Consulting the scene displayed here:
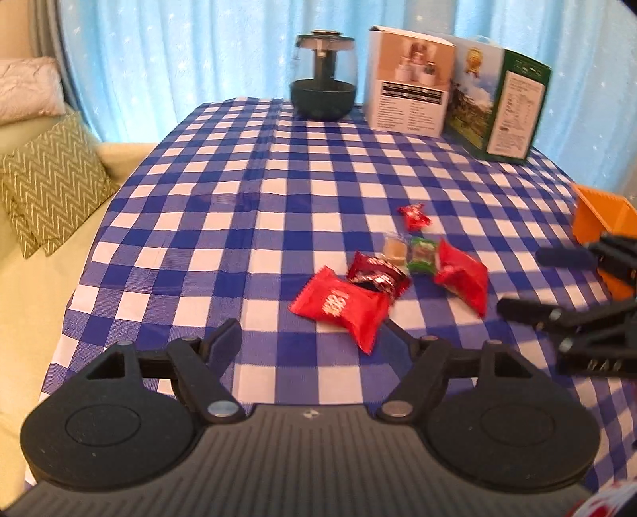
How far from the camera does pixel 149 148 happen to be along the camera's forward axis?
84.7 cm

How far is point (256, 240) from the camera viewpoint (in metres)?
0.269

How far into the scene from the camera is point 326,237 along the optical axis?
276 millimetres

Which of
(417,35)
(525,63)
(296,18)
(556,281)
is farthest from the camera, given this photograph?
(296,18)

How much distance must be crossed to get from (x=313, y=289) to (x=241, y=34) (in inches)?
31.01

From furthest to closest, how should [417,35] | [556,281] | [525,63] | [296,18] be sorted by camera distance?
[296,18] → [417,35] → [525,63] → [556,281]

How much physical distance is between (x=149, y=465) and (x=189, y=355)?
0.148 feet

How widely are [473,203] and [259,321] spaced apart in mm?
291

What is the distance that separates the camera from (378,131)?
47.0 cm

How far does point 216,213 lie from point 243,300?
11.5 cm

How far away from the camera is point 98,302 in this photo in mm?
207

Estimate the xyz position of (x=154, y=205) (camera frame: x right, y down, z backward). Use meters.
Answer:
(-0.176, -0.052, -0.301)

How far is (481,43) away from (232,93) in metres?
0.704

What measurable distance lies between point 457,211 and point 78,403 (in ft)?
1.180

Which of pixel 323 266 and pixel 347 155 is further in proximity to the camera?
pixel 347 155

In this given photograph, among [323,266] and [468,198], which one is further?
[468,198]

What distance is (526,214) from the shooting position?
1.058 ft

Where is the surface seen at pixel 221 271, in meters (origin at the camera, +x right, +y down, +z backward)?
(-0.075, 0.016, -0.242)

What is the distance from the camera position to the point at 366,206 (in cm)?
31.1

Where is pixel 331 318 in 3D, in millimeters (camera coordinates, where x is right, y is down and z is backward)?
(14, 46, -202)

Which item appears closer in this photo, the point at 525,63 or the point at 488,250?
the point at 488,250

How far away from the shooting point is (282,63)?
694mm

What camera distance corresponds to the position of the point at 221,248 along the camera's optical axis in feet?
0.853
